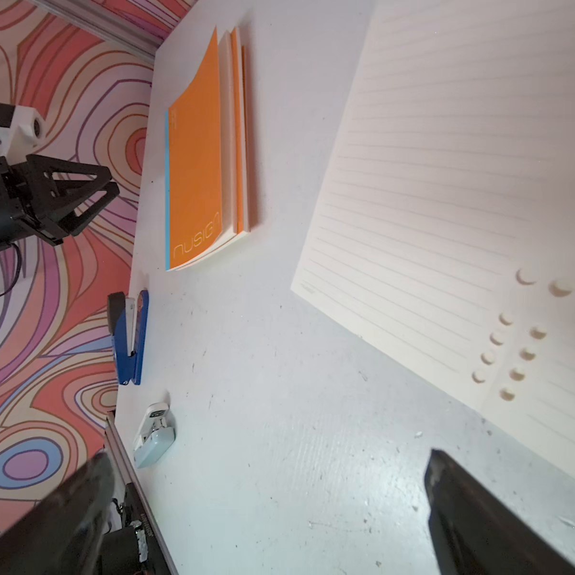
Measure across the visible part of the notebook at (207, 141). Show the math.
True size ≈ 22.9 cm
Opposite edges: (207, 50), (207, 256)
Size in the image = 256 - 50 = 206 px
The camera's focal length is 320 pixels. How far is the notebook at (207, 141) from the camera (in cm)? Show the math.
Distance from the camera = focal length · true size / size in the image = 320 · 22.9 / 206 = 35.6 cm
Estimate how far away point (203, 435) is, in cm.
36.7
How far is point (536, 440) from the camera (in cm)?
13.6
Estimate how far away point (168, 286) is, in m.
0.484
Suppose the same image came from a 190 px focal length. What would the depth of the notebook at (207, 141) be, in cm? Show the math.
Distance from the camera = focal length · true size / size in the image = 190 · 22.9 / 206 = 21.1 cm
